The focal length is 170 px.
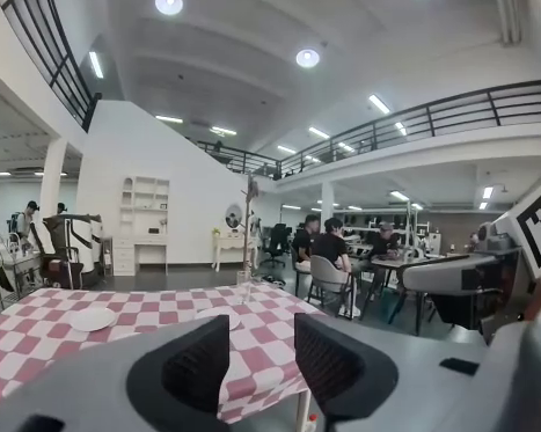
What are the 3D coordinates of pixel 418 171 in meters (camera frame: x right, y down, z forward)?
(3.123, -0.981, 3.081)

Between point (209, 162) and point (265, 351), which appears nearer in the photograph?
point (265, 351)

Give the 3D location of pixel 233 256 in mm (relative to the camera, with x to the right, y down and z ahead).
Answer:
(-921, 1007, 4205)

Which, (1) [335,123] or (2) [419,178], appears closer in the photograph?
(2) [419,178]

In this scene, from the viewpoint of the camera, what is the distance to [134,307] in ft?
1.623

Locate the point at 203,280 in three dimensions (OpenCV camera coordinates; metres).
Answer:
(-1.220, 1.174, 2.910)

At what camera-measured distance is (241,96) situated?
5776mm

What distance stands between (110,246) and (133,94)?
19.956 feet

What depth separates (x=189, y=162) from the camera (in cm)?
369.6

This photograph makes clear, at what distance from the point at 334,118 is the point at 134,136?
6.783 m

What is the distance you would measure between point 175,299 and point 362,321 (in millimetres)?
2145

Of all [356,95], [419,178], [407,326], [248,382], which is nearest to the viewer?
[248,382]

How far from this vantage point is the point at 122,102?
2.817 m

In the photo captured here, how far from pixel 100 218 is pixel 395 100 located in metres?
8.615

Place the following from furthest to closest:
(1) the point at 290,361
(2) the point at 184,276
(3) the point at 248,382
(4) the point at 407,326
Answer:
(2) the point at 184,276
(4) the point at 407,326
(1) the point at 290,361
(3) the point at 248,382

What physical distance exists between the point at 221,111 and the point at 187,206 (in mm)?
5142

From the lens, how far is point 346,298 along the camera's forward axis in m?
1.863

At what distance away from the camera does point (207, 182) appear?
3928 millimetres

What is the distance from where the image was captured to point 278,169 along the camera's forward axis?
270.51 inches

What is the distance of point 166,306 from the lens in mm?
559

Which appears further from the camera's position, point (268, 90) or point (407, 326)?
point (268, 90)

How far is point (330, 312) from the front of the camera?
2036 mm

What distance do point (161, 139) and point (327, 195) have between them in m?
4.304
